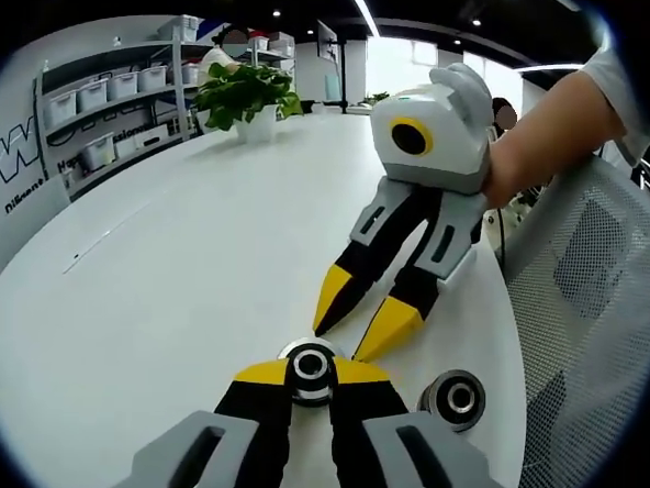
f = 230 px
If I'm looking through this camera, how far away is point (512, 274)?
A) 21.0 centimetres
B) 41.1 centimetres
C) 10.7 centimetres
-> A) 21.0 centimetres
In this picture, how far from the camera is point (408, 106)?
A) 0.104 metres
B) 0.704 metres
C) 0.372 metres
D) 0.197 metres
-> A) 0.104 metres
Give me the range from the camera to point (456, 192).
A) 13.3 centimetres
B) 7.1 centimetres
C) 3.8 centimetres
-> A) 13.3 centimetres
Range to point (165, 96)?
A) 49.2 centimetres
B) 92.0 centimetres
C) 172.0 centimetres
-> C) 172.0 centimetres
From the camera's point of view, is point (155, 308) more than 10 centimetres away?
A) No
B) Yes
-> B) Yes
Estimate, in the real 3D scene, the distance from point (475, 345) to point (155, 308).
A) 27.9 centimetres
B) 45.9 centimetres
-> A) 27.9 centimetres
